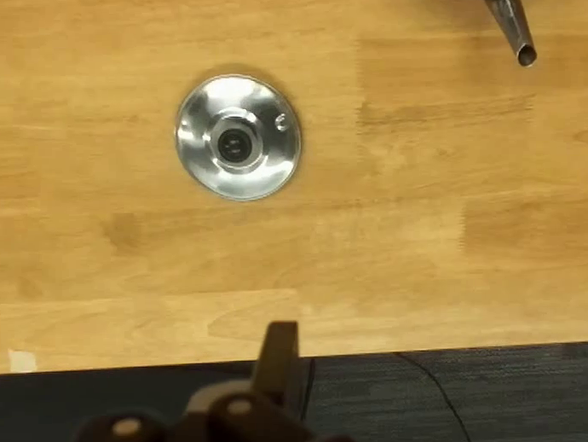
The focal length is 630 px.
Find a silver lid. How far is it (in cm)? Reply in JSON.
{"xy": [236, 136], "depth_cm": 45.1}
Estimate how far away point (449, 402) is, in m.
1.495
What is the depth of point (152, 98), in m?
0.464
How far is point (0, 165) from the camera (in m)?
0.486
